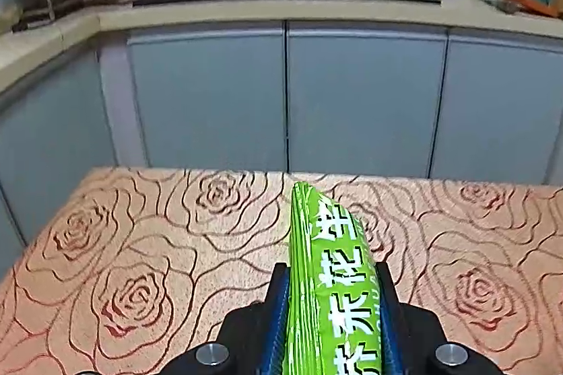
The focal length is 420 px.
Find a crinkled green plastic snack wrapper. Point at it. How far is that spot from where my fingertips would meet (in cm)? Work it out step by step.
Where the fingertips would meet: pixel (325, 284), depth ≈ 13.1 cm
Crinkled green plastic snack wrapper: pixel (332, 368), depth ≈ 7.9 cm
Forward = object depth - fingertip depth = 7.9 - 13.1 = -5.2 cm
Right of the fingertips ≈ 0.1 cm
Down from the fingertips ≈ 0.5 cm
Straight-line distance = √(forward² + right² + down²) = √((-5.2)² + 0.1² + 0.5²) = 5.2 cm
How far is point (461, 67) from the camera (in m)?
0.914
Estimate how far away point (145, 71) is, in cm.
86.7
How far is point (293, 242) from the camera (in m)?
0.104
